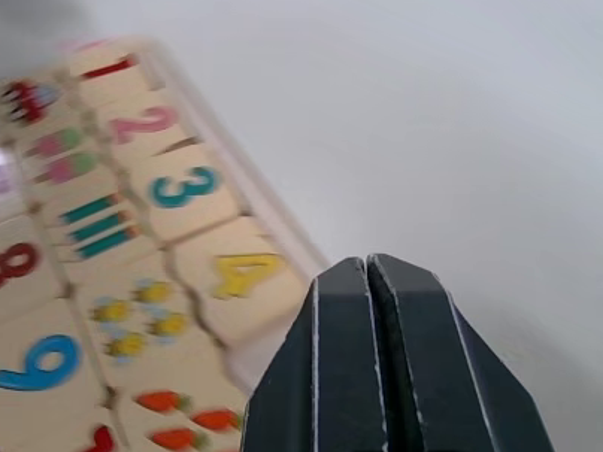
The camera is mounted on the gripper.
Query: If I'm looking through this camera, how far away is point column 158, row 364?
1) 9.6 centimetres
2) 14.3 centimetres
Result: 2
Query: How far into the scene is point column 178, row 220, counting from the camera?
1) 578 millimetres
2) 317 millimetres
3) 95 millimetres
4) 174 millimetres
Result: 4
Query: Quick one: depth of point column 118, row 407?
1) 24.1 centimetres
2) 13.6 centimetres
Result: 2
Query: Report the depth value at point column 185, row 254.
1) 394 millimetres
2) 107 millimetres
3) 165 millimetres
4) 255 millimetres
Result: 3
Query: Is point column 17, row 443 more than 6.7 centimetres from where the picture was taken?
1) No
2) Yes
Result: 2
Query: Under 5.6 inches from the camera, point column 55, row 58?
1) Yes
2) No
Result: 2
